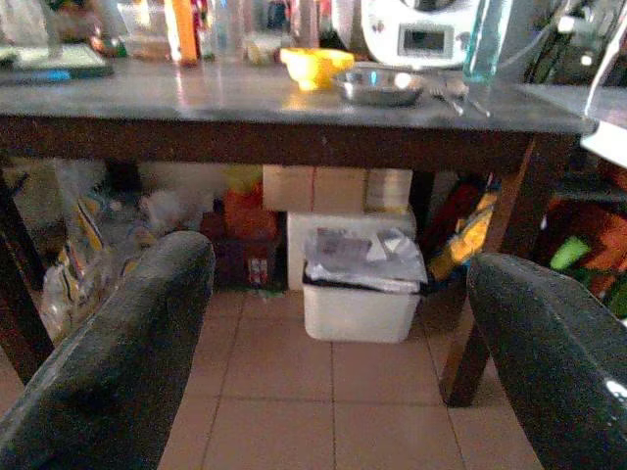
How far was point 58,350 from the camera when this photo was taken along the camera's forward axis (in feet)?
0.203

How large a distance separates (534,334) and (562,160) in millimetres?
655

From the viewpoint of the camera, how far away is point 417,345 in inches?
45.25

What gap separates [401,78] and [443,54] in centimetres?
28.6

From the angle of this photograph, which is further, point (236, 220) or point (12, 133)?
point (236, 220)

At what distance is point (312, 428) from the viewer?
0.922 meters

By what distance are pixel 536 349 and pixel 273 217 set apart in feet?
3.789

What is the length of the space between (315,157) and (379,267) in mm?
472

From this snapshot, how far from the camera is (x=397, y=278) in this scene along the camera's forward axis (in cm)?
99.3

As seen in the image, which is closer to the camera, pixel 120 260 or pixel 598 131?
pixel 598 131

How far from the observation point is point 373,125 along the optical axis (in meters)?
0.597

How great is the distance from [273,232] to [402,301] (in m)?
0.451

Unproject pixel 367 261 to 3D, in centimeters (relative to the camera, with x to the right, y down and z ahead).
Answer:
(13.5, 7.6, 103.8)

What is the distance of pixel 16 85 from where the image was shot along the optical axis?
65.8 cm

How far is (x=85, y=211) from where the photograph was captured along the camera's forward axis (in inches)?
42.93

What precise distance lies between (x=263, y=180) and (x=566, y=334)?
108.7cm

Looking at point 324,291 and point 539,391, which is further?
point 324,291

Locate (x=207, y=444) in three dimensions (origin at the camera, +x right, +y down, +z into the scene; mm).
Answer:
(-244, 475, 885)

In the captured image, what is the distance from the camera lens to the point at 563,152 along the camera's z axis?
60.7cm

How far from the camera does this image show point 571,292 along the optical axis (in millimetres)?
74

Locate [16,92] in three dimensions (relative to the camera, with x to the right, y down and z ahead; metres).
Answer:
(-0.467, -0.218, 0.617)

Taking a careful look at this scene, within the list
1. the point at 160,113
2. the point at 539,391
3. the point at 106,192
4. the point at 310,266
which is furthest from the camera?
the point at 106,192

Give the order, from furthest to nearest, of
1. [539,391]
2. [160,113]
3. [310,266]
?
1. [310,266]
2. [160,113]
3. [539,391]
